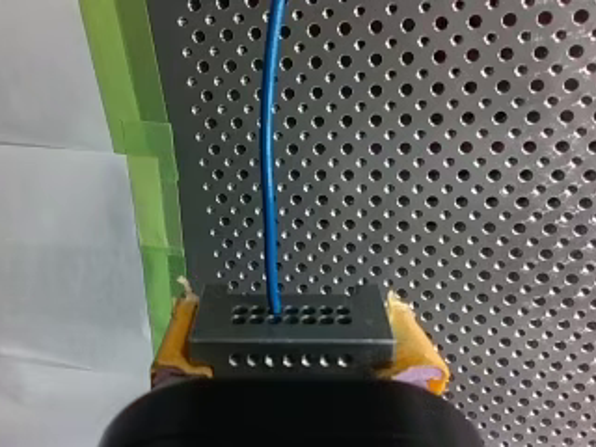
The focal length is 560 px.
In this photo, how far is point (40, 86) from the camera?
1.408 feet

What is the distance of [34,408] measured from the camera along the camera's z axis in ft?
2.038

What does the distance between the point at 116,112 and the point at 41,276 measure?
7.85 inches

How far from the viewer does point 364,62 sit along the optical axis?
0.376m

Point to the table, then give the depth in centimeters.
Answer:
(490, 187), 39.7 centimeters

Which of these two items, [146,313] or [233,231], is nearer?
[233,231]

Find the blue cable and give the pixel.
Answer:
(270,159)

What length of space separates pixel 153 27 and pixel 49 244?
0.755 ft

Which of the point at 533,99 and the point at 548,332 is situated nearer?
the point at 533,99

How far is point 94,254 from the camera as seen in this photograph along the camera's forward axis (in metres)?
0.495

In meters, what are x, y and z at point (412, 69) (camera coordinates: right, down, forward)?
(0.075, -0.100, 0.372)

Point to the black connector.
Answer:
(291, 339)

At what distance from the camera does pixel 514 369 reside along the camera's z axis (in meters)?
0.459

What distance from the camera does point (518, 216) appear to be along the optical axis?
0.402 metres

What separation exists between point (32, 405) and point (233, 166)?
400 millimetres

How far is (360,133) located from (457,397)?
0.249m

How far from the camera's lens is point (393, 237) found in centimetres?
42.7

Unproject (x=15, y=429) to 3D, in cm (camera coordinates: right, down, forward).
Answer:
(-33.1, 24.1, 64.6)

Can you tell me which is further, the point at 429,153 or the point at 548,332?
the point at 548,332

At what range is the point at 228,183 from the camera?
43.3 centimetres
